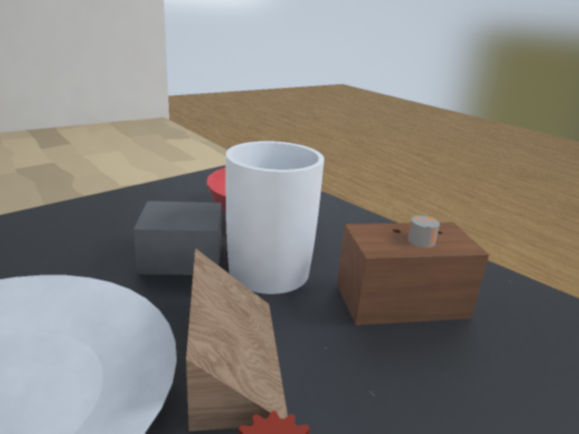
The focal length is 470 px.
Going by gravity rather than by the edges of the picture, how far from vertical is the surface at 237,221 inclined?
about 1°
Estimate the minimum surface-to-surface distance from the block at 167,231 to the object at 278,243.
about 0.7 cm
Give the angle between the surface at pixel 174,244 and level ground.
about 90°
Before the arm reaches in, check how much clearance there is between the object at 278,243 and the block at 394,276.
about 2.4 cm
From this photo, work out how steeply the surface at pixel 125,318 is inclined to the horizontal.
about 25°
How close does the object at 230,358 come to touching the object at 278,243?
about 1.5 cm
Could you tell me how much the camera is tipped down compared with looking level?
about 25°
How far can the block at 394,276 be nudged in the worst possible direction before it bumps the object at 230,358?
about 6.4 cm
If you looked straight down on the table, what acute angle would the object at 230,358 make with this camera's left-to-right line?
about 82°
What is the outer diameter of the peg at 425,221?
about 2.1 cm
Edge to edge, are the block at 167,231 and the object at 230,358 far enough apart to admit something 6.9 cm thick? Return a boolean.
false
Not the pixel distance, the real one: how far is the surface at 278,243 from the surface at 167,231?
about 9.7 cm
